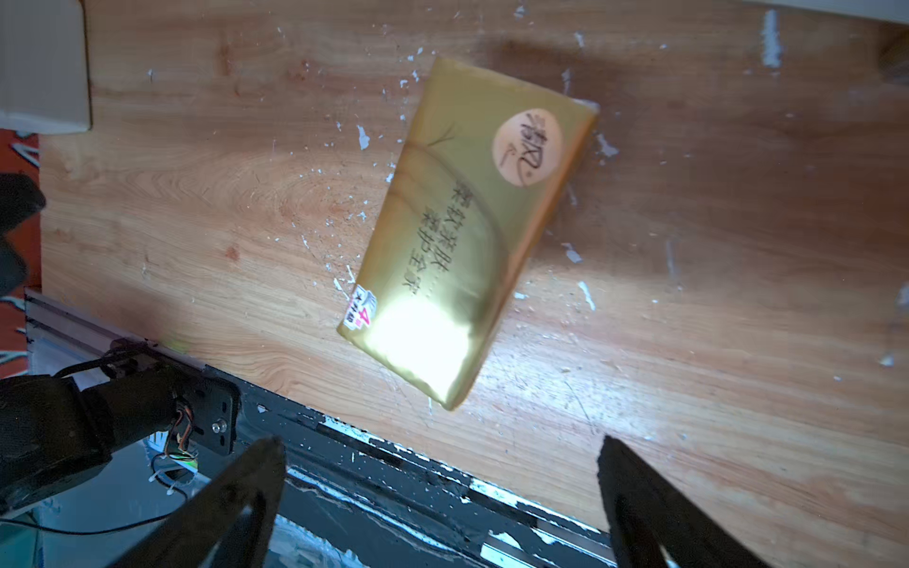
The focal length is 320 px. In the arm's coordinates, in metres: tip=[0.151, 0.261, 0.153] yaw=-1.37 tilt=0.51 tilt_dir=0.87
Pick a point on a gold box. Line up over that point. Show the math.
Gold box: pixel (471, 226)
Going straight down, the gripper lands at: (511, 339)
Offset right in the image ≈ -0.011 m
Offset up in the image ≈ 0.071 m
Image right, in the arm's axes = (cos(yaw), sin(yaw)) = (cos(-1.37), sin(-1.37)) = (0.199, -0.980)
Image up, in the arm's axes = (-sin(yaw), cos(yaw)) = (0.980, 0.199)
Move = offset right × image right + offset up × image up = -0.011 × (0.199, -0.980) + 0.071 × (0.980, 0.199) = (0.067, 0.025) m
Target = tip + move = (0.151, 0.261) + (0.067, 0.025) = (0.218, 0.286) m
Length of the move = √(0.067² + 0.025²) = 0.072 m
Already lined up (within 0.02 m)? 0.072 ≥ 0.02, so no
